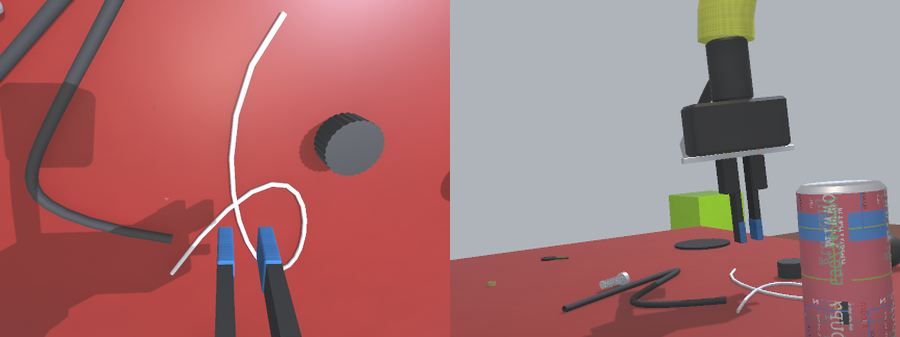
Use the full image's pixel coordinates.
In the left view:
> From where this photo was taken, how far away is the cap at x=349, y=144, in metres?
about 0.145 m
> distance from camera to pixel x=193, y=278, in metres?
about 0.212 m
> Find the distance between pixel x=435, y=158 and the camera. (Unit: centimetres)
about 17.2 cm
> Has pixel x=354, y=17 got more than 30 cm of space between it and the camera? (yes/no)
no
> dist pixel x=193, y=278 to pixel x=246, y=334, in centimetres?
about 9.5 cm
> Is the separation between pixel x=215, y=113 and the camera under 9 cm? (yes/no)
no
